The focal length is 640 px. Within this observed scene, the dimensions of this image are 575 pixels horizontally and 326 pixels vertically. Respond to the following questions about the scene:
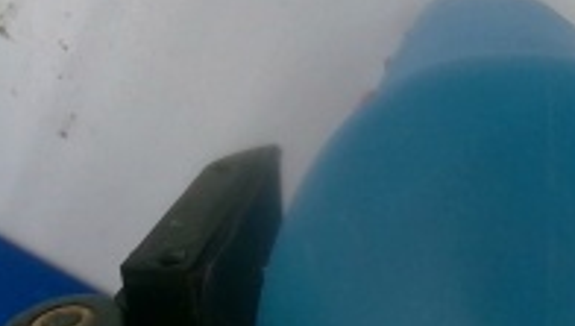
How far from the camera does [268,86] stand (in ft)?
0.75

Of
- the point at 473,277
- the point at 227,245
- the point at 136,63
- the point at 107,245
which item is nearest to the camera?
the point at 473,277

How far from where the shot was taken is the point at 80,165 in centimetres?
25.7

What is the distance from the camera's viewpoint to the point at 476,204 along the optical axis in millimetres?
61

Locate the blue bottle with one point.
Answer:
[529, 251]

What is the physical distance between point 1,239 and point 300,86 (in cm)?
13.9

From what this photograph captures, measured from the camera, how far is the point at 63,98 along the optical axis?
0.826 feet

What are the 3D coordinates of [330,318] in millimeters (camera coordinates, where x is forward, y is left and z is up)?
(64, -4, -15)

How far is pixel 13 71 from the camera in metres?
0.26

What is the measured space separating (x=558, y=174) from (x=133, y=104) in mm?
202

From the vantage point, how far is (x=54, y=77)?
0.821 ft

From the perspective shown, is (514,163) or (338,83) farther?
(338,83)

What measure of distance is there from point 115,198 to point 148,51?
0.192 ft

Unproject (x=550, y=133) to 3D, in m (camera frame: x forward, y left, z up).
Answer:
(0.064, -0.028, 0.003)

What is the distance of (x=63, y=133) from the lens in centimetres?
25.6

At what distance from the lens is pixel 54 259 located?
0.27 metres

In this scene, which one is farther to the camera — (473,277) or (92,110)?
(92,110)
